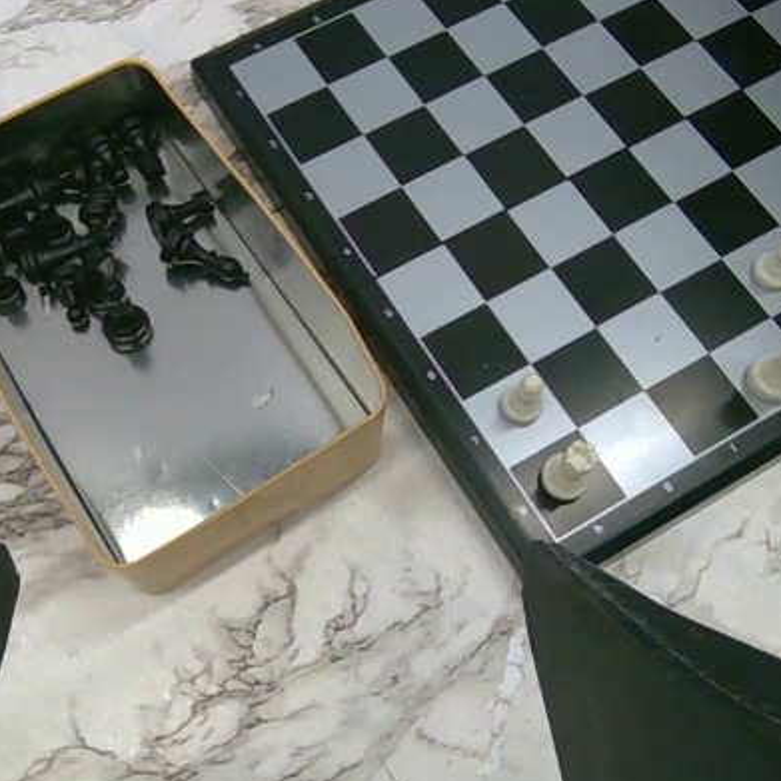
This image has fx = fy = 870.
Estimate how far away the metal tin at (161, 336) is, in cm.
35.7
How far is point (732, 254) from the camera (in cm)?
35.4
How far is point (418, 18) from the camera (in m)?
0.40
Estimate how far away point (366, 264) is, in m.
0.36
